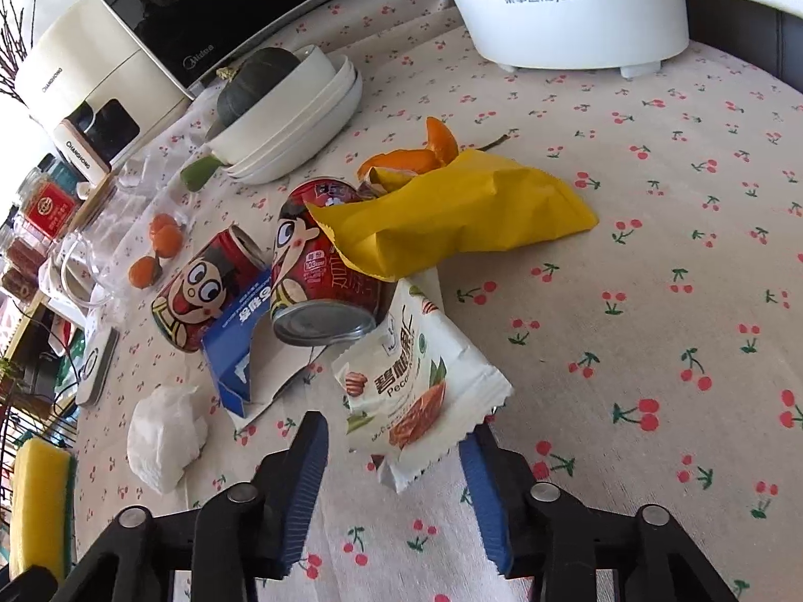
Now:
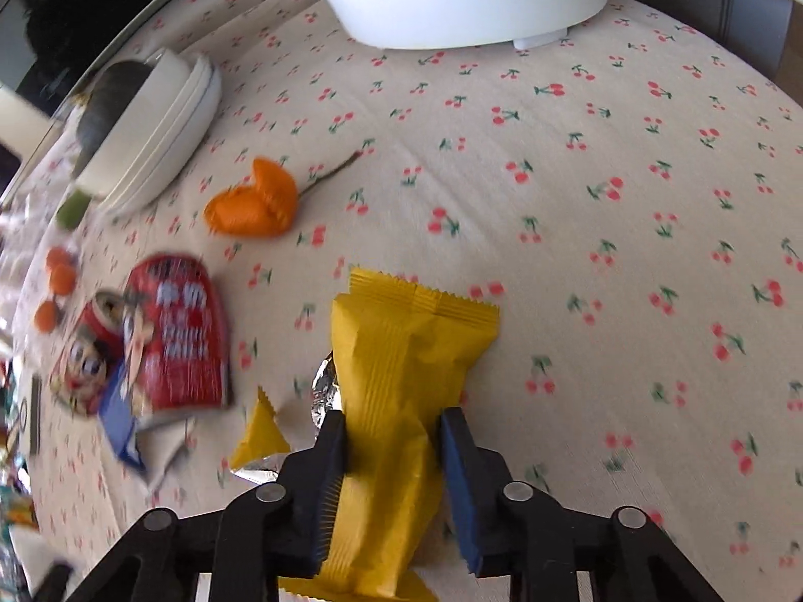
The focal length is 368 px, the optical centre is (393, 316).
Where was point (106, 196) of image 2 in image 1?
[237, 162]
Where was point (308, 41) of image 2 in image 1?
[441, 62]
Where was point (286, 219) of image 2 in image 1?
hidden
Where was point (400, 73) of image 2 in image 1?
[531, 87]
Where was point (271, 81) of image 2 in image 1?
[410, 88]
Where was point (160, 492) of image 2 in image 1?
[258, 420]
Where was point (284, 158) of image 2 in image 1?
hidden
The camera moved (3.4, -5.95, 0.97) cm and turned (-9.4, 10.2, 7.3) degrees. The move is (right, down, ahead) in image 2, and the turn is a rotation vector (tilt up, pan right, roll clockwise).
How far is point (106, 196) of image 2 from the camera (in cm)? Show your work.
Same point in image 1: (237, 162)
Lens distortion: too large to triangulate
Depth by eye ~ 23.3 cm
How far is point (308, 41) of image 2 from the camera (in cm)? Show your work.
Same point in image 1: (441, 62)
Lens distortion: too large to triangulate
Depth by eye ~ 23.5 cm
